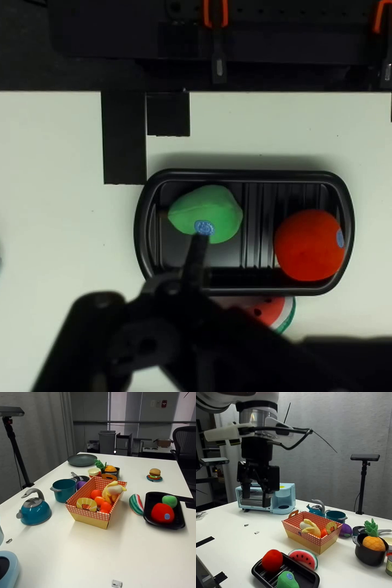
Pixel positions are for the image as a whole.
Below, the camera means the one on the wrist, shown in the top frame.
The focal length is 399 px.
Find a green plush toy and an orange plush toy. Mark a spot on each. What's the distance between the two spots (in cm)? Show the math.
Green plush toy: at (208, 213), depth: about 42.5 cm
Orange plush toy: at (309, 246), depth: about 42.2 cm
Offset across the image: about 11.2 cm
Depth offset = 42.5 - 42.2 = 0.3 cm
Total distance = sqrt(offset across the image^2 + depth offset^2) = sqrt(11.2^2 + 0.3^2) = 11.2 cm
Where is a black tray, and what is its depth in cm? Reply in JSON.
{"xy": [241, 175], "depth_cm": 45.4}
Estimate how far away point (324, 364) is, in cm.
8.0
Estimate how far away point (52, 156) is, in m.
0.468
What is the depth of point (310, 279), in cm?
44.6
